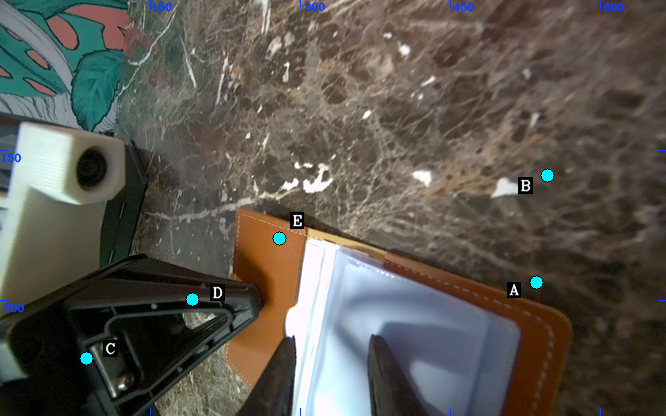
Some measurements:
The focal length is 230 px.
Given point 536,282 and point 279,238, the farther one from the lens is point 279,238.
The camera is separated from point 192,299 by 4.7 inches.
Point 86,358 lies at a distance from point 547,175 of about 7.7 inches.
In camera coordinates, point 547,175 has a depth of 2.9 inches.
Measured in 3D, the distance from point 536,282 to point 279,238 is 4.4 inches.
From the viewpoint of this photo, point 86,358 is 4.2 inches away.
